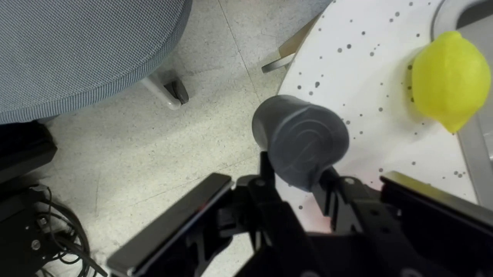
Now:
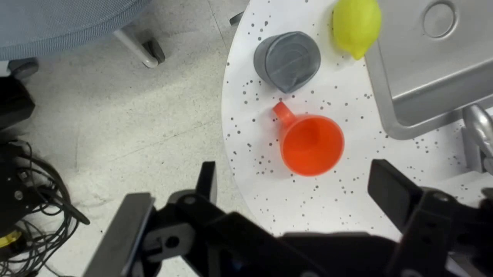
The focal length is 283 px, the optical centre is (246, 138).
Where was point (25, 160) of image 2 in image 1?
[45, 204]
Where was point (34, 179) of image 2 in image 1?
[53, 224]
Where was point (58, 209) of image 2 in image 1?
[77, 257]
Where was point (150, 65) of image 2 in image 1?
[172, 108]
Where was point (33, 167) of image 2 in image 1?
[52, 211]
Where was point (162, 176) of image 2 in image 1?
hidden
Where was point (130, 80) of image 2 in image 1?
[152, 121]
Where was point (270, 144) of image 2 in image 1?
hidden
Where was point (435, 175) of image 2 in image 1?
out of view
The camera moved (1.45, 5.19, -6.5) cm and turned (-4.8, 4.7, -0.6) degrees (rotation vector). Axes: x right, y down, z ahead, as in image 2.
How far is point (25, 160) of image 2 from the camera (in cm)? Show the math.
Same point in image 1: (45, 204)
Lens distortion: small
Without the rotation = (45, 204) rotated by (4.8, -4.7, 0.6) degrees = (11, 181)
Disparity in y = 181 − 160 = 21 px
Pixels from centre = 181 − 138 = 43 px
Depth = (focal length × move down − pixels from centre × move ahead) / disparity = (283 × 5.19 − 43 × (-6.5)) / 21 = (1468.77 − (-279.5)) / 21 = 1748.27 / 21 = 83.3 cm
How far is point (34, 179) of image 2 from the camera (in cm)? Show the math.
Same point in image 1: (53, 224)
Lens distortion: small
Without the rotation = (53, 224) rotated by (4.8, -4.7, 0.6) degrees = (21, 201)
Disparity in y = 201 − 179 = 22 px
Pixels from centre = 201 − 138 = 63 px
Depth = (focal length × move down − pixels from centre × move ahead) / disparity = (283 × 5.19 − 63 × (-6.5)) / 22 = (1468.77 − (-409.5)) / 22 = 1878.27 / 22 = 85.4 cm
